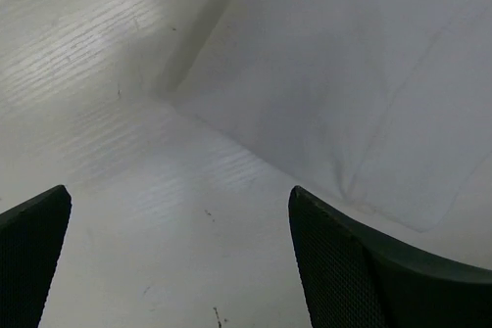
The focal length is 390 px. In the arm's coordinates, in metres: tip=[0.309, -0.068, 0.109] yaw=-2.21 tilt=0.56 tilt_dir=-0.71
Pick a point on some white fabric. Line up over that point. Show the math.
White fabric: at (352, 62)
Going straight down, the gripper lands at: (177, 124)
Offset right in the image ≈ 0.107 m
Offset up in the image ≈ 0.040 m
Image right, in the arm's axes = (cos(yaw), sin(yaw)) = (cos(-2.21), sin(-2.21)) = (-0.597, -0.803)
Image up, in the arm's axes = (-sin(yaw), cos(yaw)) = (0.803, -0.597)
Move = offset right × image right + offset up × image up = 0.107 × (-0.597, -0.803) + 0.040 × (0.803, -0.597) = (-0.032, -0.110) m
Target = tip + move = (0.309, -0.068) + (-0.032, -0.110) = (0.277, -0.178) m
Length of the move = √((-0.032)² + (-0.110)²) = 0.115 m
Lined up to begin with (within 0.02 m)? 0.115 ≥ 0.02, so no
